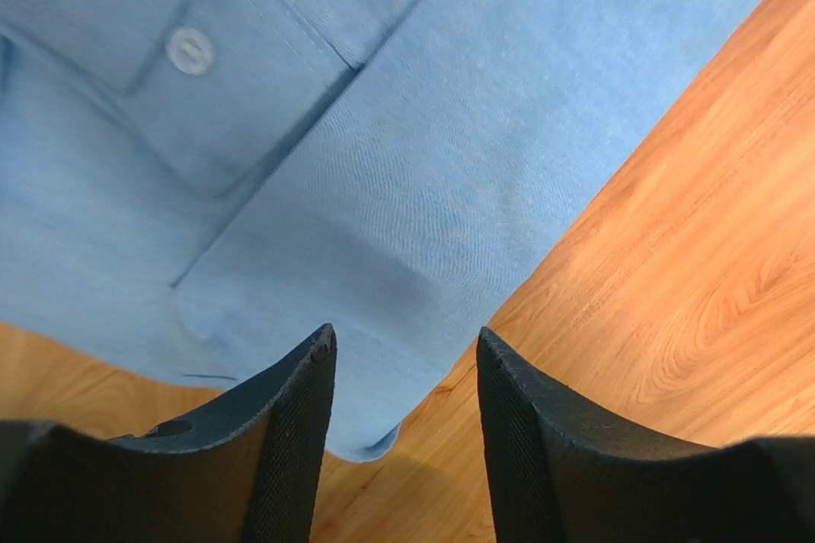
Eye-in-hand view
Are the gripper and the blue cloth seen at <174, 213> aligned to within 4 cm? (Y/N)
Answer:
N.
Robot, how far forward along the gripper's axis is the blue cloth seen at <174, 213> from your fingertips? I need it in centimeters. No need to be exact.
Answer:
4 cm.
